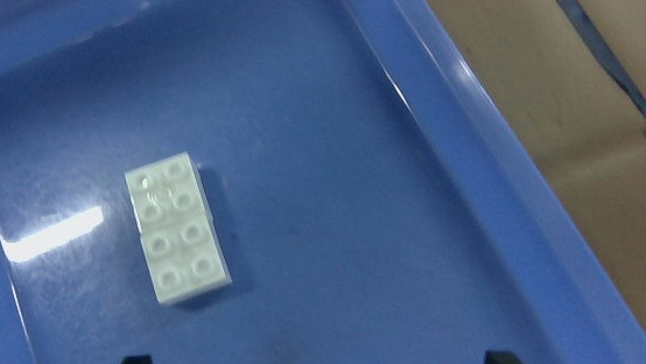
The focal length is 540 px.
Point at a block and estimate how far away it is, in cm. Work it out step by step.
Position in the image: (183, 253)
Edge pixels: (155, 163), (195, 294)
Span in the image = √((195 − 155)² + (294 − 163)²) = 137 px
Physical span ≈ 6.5 cm
Depth = focal length × physical span ÷ span in the image = 540 × 6.5 ÷ 137 = 25.6 cm
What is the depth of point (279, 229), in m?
0.27
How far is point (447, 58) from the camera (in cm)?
24.8
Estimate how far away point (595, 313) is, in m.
0.21
